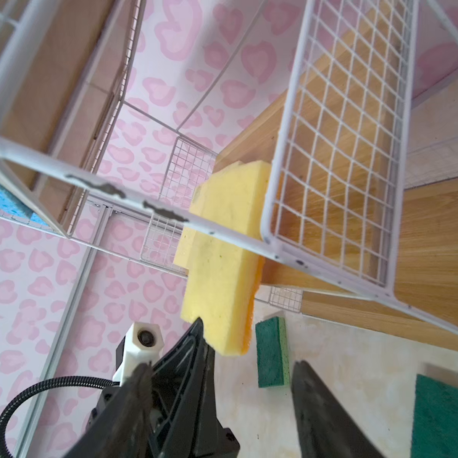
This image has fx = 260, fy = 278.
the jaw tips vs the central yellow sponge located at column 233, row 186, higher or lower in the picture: lower
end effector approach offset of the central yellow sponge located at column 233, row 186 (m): 0.11
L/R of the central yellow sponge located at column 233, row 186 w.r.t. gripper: right
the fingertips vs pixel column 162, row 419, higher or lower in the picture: higher
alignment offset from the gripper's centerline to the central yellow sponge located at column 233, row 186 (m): 0.01 right / 0.03 up
